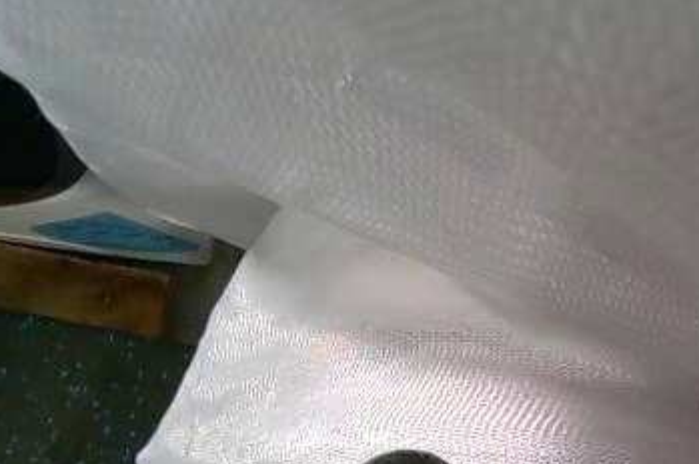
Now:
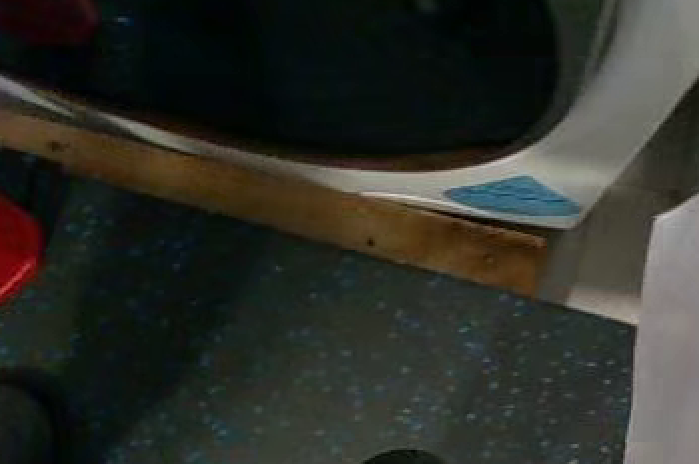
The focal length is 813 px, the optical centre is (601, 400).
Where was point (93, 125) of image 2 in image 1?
out of view
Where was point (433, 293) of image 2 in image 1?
[25, 335]
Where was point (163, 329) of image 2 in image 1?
out of view
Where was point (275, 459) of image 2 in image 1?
out of view
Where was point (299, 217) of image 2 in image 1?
out of view
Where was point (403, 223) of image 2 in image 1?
out of view
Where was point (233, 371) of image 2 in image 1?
out of view
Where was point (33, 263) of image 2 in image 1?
out of view
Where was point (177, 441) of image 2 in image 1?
out of view
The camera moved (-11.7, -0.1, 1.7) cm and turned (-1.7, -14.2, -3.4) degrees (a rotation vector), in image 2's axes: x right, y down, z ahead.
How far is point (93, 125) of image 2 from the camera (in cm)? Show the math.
Match in image 1: out of view, so can't triangulate
Depth by eye ~ 56.9 cm
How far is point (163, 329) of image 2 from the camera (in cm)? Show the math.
Match in image 1: out of view, so can't triangulate
Depth by eye ~ 57.3 cm
